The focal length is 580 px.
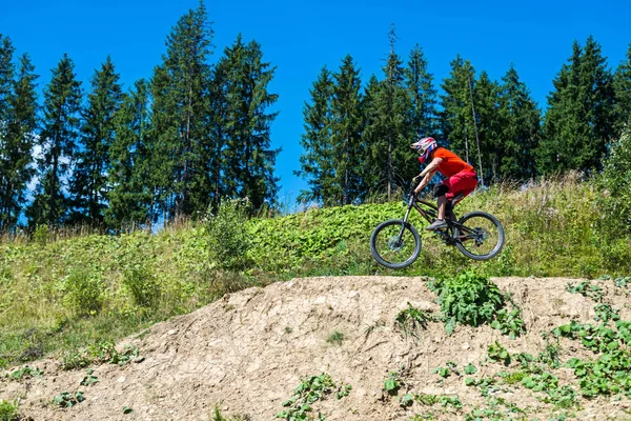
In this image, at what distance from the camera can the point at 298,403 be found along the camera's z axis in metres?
7.12

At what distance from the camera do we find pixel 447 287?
8219 millimetres

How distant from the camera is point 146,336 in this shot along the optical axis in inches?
372

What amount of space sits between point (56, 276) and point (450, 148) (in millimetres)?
33364

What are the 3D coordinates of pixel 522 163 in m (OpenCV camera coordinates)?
(16.04, -3.63, 45.22)

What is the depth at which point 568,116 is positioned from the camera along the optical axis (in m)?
41.1

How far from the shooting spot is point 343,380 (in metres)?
7.37

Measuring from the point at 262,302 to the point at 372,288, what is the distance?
5.99 feet

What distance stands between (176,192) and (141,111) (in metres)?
8.34

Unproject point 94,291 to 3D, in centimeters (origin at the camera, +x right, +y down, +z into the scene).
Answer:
(-446, 162, 1173)

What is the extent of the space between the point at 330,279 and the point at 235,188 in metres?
25.1

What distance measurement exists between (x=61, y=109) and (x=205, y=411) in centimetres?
3381

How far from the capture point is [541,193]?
13359 millimetres

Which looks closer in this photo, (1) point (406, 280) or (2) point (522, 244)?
(1) point (406, 280)

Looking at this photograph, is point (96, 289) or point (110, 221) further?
point (110, 221)

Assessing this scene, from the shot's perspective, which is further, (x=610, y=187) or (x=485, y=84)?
(x=485, y=84)

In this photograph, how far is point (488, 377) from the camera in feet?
22.9

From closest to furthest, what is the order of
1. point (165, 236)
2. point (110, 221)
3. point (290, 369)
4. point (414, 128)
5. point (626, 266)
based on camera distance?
point (290, 369) → point (626, 266) → point (165, 236) → point (110, 221) → point (414, 128)

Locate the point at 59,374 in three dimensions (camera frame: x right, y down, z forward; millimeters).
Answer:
(-3836, 2450, 8727)

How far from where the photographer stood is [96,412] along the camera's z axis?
25.3 feet

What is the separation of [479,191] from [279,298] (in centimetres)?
767

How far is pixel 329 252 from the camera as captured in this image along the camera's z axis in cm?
1221

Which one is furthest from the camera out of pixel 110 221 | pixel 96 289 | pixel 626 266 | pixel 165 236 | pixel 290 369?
pixel 110 221
